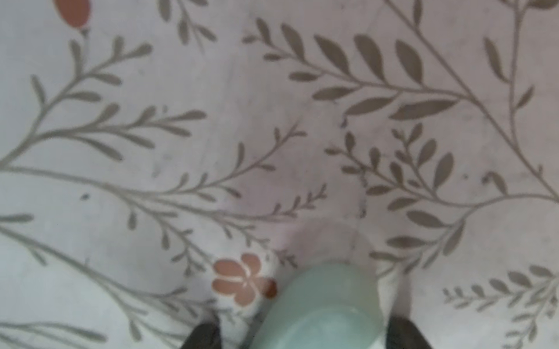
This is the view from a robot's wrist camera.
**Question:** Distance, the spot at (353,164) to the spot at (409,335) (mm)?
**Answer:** Roughly 40 mm in a straight line.

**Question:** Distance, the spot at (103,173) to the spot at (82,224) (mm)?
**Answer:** Roughly 13 mm in a straight line.

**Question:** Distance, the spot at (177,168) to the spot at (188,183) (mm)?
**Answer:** Roughly 4 mm in a straight line.

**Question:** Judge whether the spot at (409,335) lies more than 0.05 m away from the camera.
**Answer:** Yes.

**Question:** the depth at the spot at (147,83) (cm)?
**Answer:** The spot at (147,83) sits about 7.2 cm away.

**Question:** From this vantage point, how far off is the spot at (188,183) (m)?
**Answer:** The spot at (188,183) sits about 0.081 m away.

